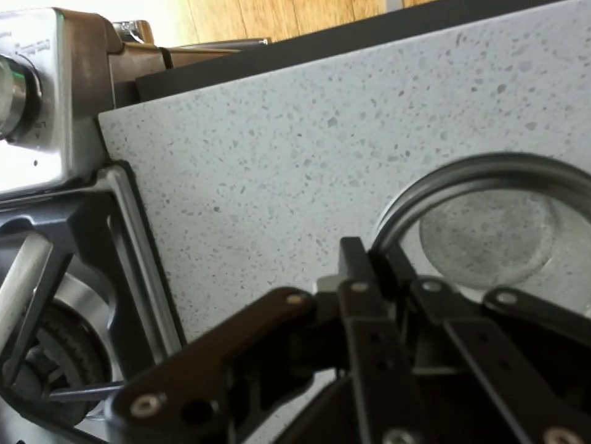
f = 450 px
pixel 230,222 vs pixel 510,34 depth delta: 2.9 inches
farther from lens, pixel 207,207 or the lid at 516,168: Pixel 207,207
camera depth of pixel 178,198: 10.9 inches
